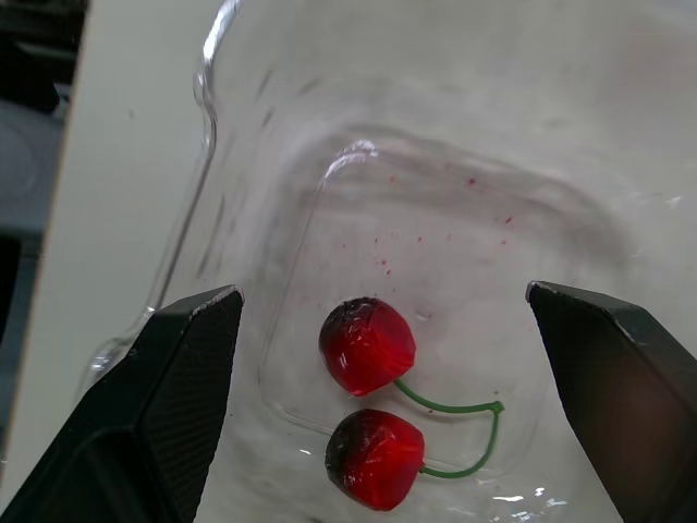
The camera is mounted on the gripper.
> Depth reading at the surface at (71, 97)?
162 mm
> Measure the straight-line distance from the surface at (496, 483) to the surface at (448, 248).
85 mm
> From where this photo was taken, how far away is the surface at (411, 304)?
156 mm
> What depth does the camera see the surface at (496, 483) at?
150 mm
> The surface at (16, 454) — depth?
154 mm
